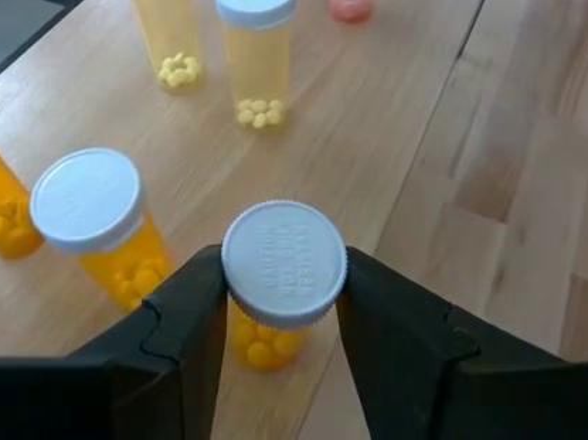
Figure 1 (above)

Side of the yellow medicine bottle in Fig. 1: left.
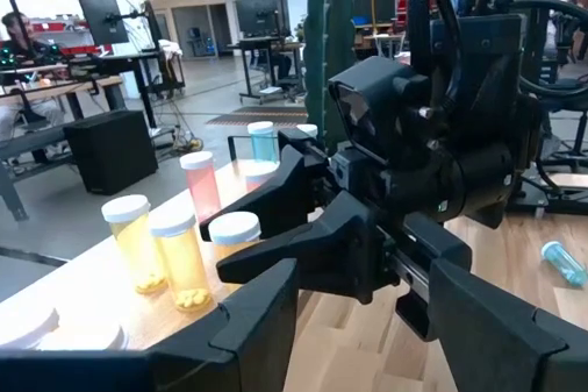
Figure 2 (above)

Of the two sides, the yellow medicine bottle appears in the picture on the left.
